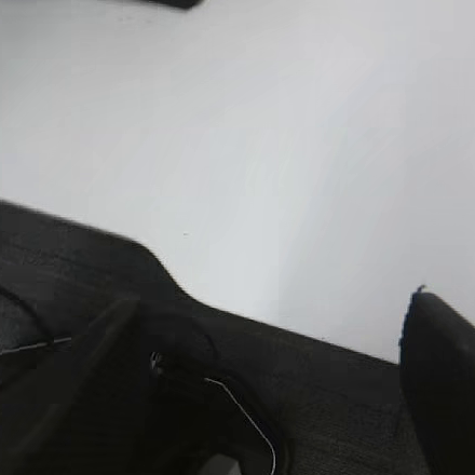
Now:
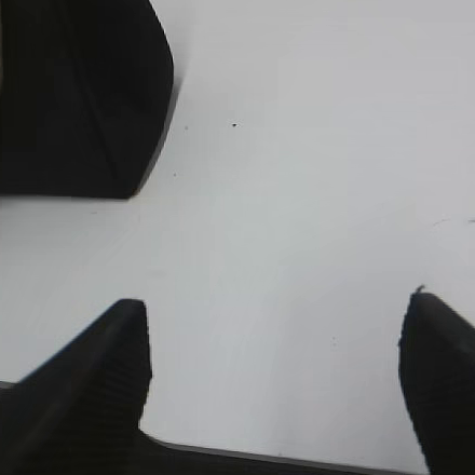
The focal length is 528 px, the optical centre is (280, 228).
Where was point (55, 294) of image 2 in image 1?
[95, 119]
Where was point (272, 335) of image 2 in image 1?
[334, 209]
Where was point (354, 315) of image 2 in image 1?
[433, 202]
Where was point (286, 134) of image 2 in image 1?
out of view
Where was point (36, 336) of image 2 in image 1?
[74, 165]
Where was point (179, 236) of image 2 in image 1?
[240, 69]
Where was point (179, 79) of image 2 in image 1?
out of view
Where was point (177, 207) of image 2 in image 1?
[241, 29]
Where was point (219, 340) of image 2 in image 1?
[273, 205]
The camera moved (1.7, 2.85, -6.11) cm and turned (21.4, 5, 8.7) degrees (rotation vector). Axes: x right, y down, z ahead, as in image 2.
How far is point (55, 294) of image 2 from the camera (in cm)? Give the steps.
Same point in image 1: (95, 119)
Lens distortion: small
Corrected for the turn = (95, 119) rotated by (-21.4, -5, -8.7) degrees = (41, 352)
Parallax in y = 352 - 294 = 58 px
Pixels from centre = 352 - 228 = 124 px
Depth = (focal length × move down - pixels from centre × move ahead) / parallax = (528 × 2.85 - 124 × (-6.11)) / 58 = (1504.8 - (-757.64)) / 58 = 2262.44 / 58 = 39.0 cm
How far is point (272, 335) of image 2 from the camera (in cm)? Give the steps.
Same point in image 1: (334, 209)
Lens distortion: small
Corrected for the turn = (334, 209) rotated by (-21.4, -5, -8.7) degrees = (301, 407)
Parallax in y = 407 - 335 = 72 px
Pixels from centre = 407 - 228 = 179 px
Depth = (focal length × move down - pixels from centre × move ahead) / parallax = (528 × 2.85 - 179 × (-6.11)) / 72 = (1504.8 - (-1093.69)) / 72 = 2598.49 / 72 = 36.1 cm
